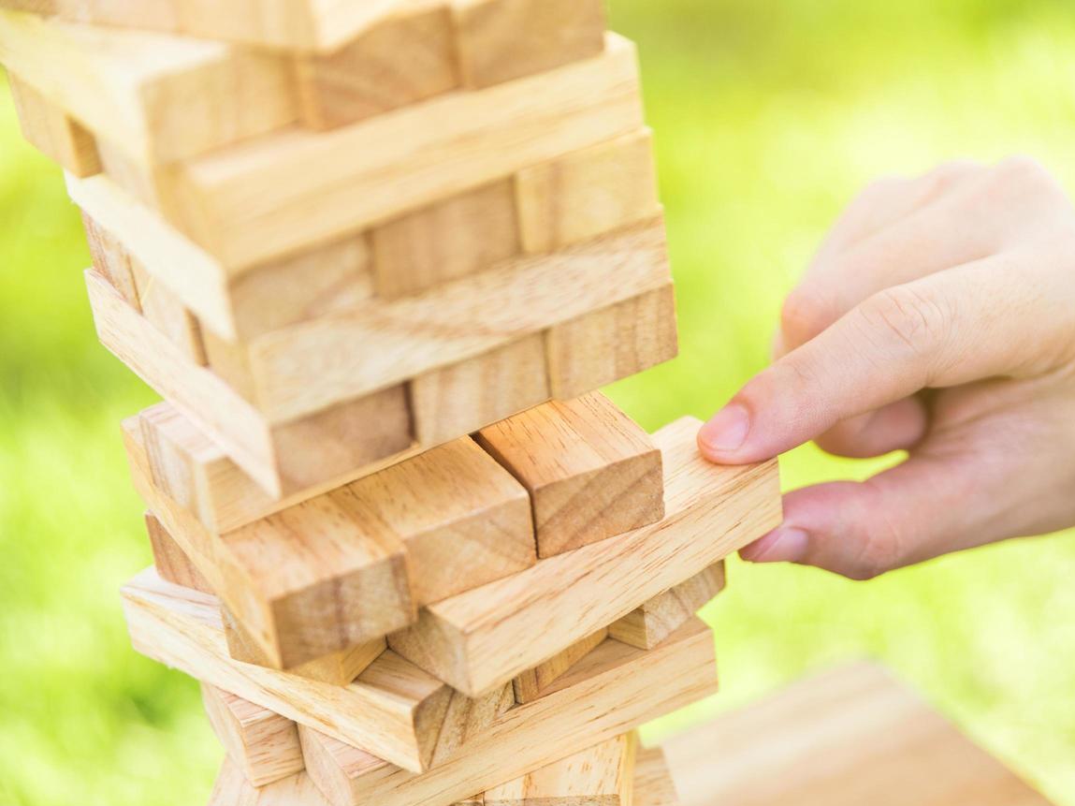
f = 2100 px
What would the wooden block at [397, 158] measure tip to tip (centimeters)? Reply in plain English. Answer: End to end, the wooden block at [397, 158] spans about 7.2 centimeters.
